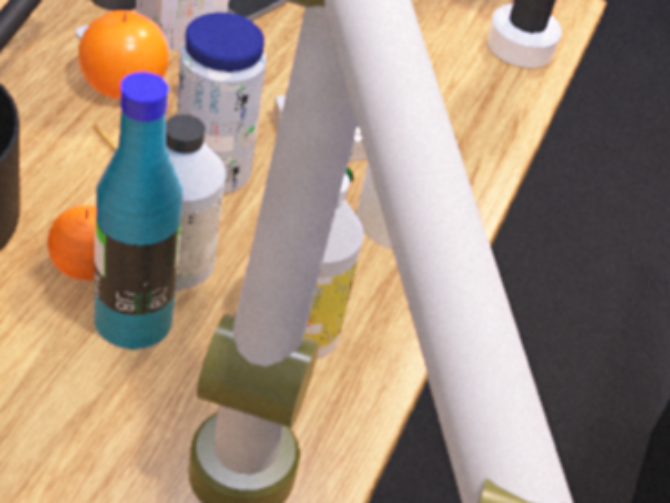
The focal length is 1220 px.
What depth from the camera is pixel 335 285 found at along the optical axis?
898 millimetres

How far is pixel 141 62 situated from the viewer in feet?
3.587

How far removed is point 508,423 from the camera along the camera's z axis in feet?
1.684

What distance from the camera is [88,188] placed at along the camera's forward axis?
1.053m

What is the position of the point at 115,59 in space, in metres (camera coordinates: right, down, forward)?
(-0.192, -0.169, 1.087)

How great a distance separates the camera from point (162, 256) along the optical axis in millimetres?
877

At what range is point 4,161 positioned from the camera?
36.60 inches

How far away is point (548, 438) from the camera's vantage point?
52.3 cm

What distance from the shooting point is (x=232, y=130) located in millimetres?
1014

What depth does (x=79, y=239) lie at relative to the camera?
94.3 cm
